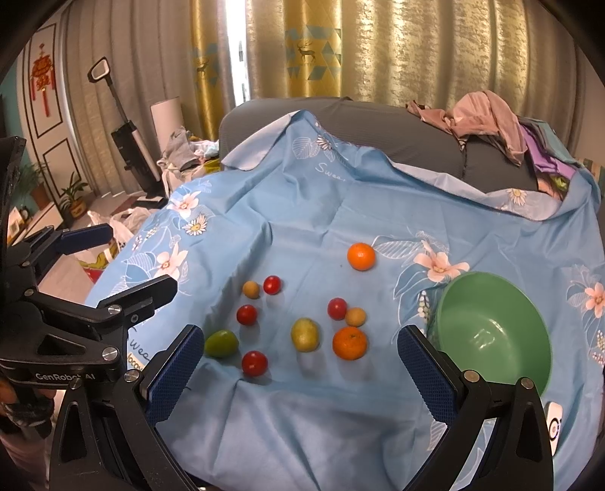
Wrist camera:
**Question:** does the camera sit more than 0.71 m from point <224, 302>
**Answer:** nope

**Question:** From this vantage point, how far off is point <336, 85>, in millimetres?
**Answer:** 830 mm

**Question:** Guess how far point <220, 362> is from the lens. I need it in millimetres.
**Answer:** 262 mm

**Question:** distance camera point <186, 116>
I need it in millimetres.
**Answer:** 1013 mm

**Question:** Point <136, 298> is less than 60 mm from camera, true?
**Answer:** nope

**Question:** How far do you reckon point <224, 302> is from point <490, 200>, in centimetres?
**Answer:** 65.3 cm

